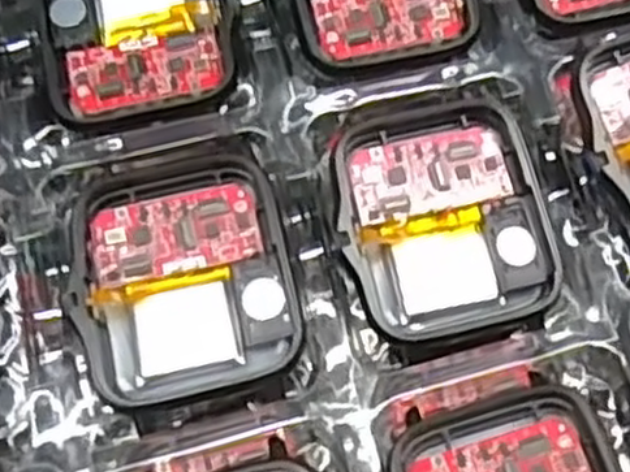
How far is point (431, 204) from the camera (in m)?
0.170
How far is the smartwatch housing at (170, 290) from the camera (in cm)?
16.8
